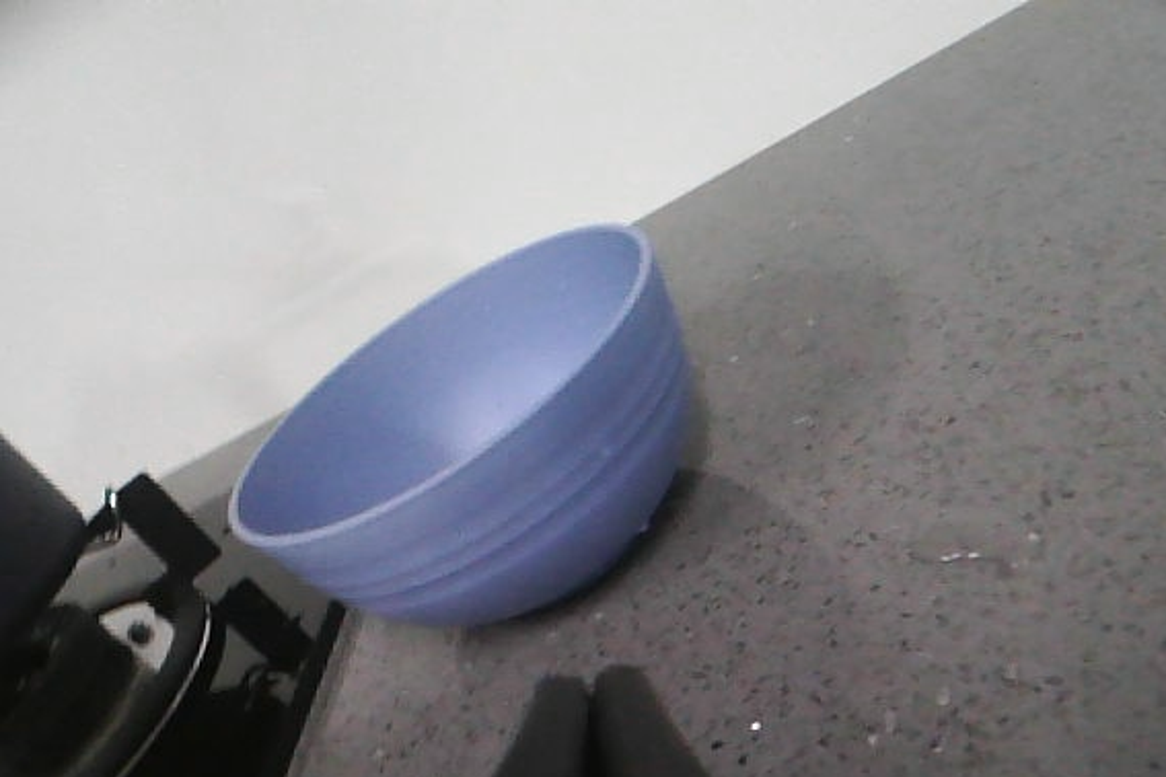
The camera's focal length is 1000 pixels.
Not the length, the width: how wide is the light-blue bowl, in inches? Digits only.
4.7

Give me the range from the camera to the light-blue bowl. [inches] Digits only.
9.1

